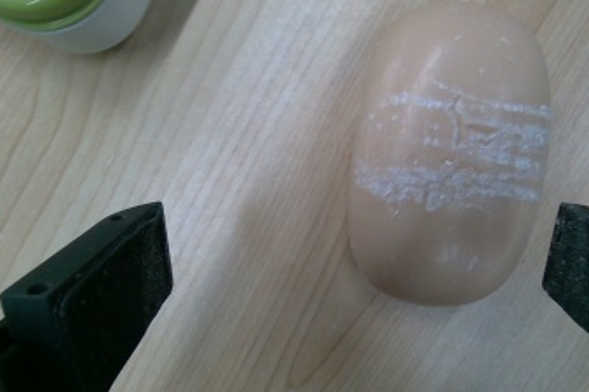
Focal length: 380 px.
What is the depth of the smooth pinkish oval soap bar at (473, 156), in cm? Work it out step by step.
Real size: about 5.4 cm
Edge pixels: (354, 142), (544, 165)
Size in pixels = sqrt((544 - 354)^2 + (165 - 142)^2) = 191 px
Distance from the camera = focal length * real size / size in pixels = 380 * 5.4 / 191 = 10.7 cm
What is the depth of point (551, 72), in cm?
12.7
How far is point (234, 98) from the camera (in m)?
0.130
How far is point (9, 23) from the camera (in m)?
0.098
